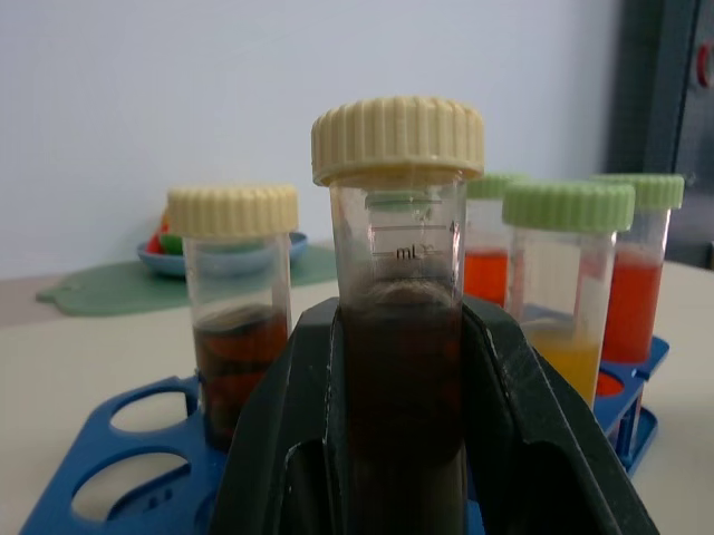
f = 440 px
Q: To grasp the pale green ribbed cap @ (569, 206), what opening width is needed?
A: I'd say 13 millimeters.
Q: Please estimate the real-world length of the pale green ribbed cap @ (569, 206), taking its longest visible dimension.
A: 34 millimeters, roughly.
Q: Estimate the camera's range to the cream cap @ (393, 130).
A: Around 73 millimeters.
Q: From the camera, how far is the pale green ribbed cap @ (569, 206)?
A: The camera is 118 millimeters from the pale green ribbed cap @ (569, 206).
